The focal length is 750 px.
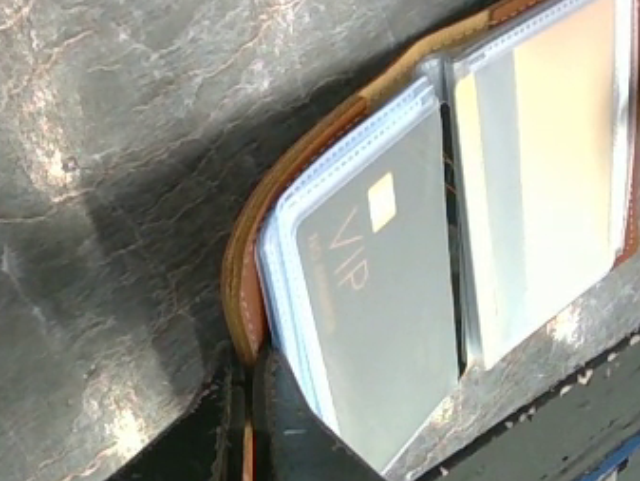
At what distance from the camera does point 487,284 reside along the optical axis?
0.196m

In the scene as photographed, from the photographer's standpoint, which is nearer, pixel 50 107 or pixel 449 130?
pixel 50 107

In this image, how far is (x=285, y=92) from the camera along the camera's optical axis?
15.3 cm

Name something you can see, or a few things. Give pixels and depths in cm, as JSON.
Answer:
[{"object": "pale card", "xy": [544, 175], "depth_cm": 19.8}, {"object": "dark grey VIP card", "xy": [373, 289], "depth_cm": 16.2}]

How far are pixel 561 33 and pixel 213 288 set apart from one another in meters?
0.103

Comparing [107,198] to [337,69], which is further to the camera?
[337,69]

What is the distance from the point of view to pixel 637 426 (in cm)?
33.1

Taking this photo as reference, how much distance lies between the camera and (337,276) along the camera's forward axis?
15.1 cm

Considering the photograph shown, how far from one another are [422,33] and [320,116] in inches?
1.28

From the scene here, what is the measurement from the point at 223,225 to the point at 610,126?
0.387 feet

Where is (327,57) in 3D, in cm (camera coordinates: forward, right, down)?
(15.7, 0.1, -3.8)

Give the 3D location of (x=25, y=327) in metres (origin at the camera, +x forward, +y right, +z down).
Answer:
(0.133, -0.054, 0.016)

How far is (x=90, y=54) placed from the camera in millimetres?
124

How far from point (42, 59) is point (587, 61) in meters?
0.136

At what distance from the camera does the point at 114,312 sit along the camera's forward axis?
144 mm

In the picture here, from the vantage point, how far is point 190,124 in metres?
0.141

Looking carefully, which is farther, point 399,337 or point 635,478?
point 635,478

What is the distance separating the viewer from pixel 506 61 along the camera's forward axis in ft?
0.569
